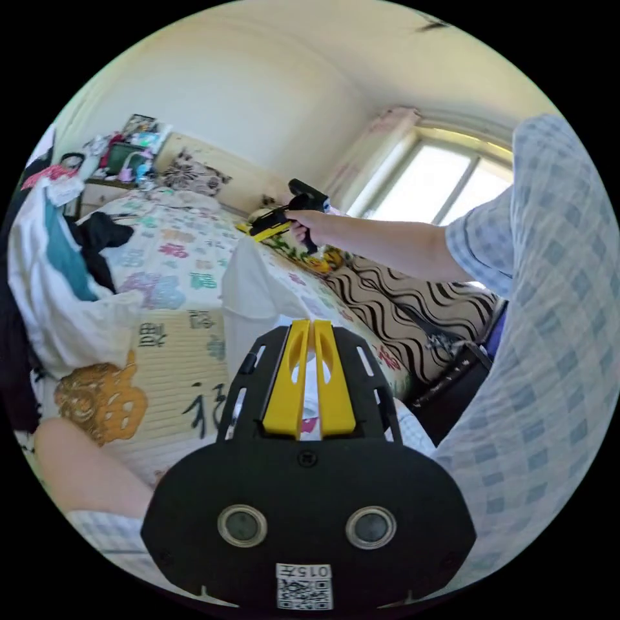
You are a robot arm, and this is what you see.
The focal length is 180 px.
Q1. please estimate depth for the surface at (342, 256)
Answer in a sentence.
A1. The camera is separated from the surface at (342, 256) by 128.2 cm.

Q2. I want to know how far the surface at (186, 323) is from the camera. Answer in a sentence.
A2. The surface at (186, 323) has a depth from the camera of 32.8 cm.

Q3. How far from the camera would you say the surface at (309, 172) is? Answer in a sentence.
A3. From the lens, the surface at (309, 172) is about 166.6 cm away.

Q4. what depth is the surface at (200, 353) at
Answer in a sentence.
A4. Seen from the camera, the surface at (200, 353) lies at a depth of 29.8 cm.

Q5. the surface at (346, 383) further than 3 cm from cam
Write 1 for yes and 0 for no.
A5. 1

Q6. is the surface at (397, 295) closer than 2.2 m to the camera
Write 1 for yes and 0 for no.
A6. 1

